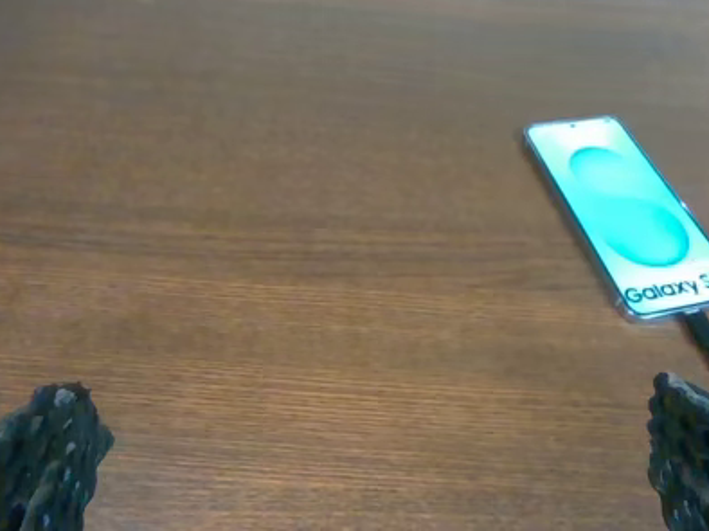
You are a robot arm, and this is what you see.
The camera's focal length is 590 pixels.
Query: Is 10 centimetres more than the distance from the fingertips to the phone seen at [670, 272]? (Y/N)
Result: N
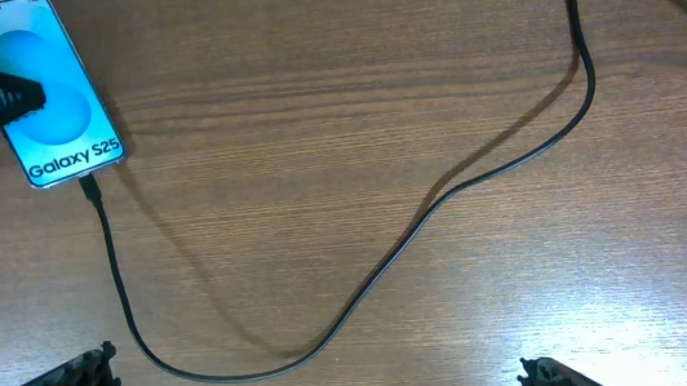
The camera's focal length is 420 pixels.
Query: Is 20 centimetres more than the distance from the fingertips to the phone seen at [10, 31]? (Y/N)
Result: N
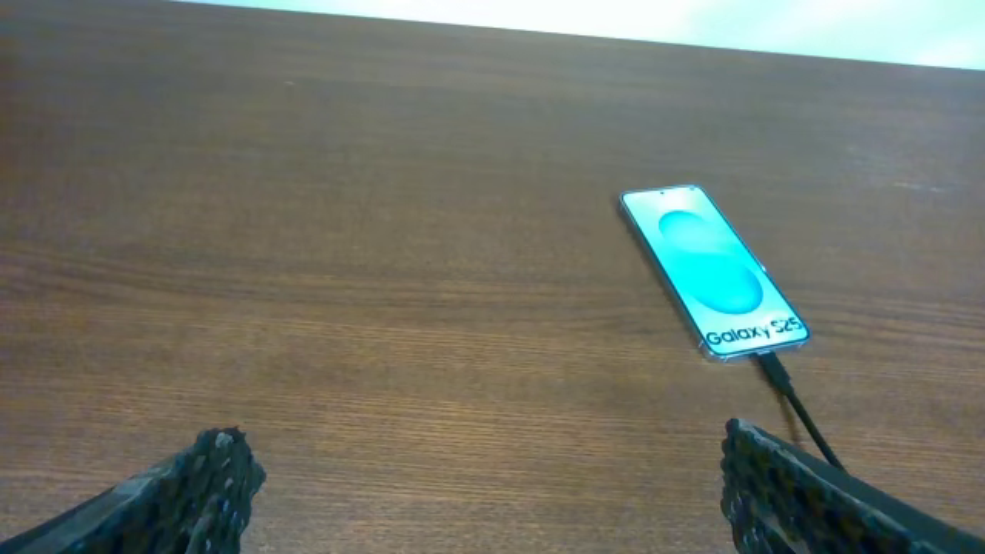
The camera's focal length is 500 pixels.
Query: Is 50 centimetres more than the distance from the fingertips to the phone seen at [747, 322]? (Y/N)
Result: Y
